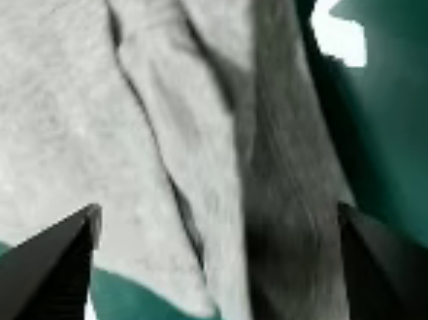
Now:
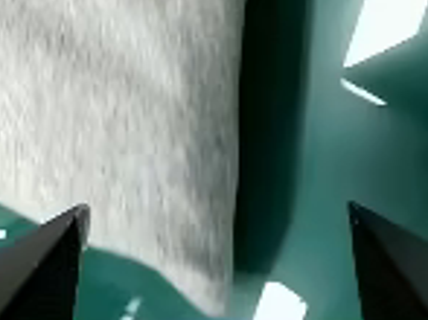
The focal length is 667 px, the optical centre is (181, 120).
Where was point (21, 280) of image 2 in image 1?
on the gripper
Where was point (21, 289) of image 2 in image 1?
on the gripper
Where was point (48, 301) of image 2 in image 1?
on the gripper
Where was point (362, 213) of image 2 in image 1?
on the gripper
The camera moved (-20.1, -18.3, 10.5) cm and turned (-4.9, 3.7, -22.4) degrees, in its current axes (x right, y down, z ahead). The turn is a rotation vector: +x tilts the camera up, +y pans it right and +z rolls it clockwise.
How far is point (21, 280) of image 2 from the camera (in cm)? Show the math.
In image 1: it moves with the camera, so can't triangulate
Estimated depth ≈ 12.6 cm
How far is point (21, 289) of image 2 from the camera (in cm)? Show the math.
In image 1: it moves with the camera, so can't triangulate
Estimated depth ≈ 12.5 cm
